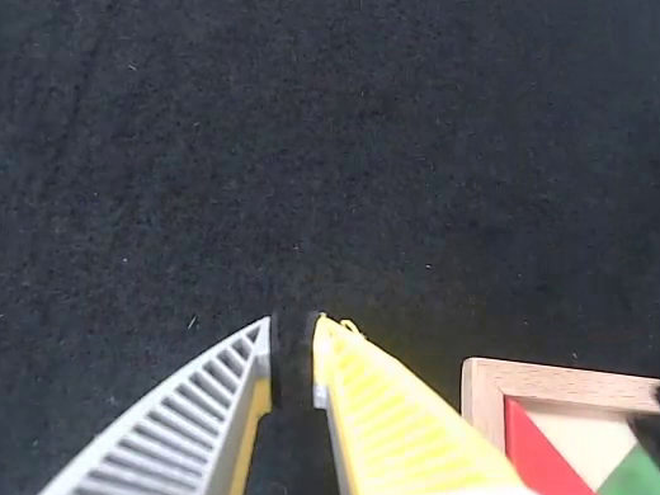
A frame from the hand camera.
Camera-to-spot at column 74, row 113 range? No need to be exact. approx. 19cm
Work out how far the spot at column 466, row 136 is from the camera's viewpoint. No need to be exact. approx. 22cm
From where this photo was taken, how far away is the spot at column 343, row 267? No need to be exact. approx. 19cm
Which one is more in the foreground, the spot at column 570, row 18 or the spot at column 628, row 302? the spot at column 628, row 302
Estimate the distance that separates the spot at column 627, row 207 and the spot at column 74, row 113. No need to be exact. approx. 20cm
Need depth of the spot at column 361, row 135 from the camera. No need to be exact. approx. 21cm
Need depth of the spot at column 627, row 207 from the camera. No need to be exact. approx. 21cm
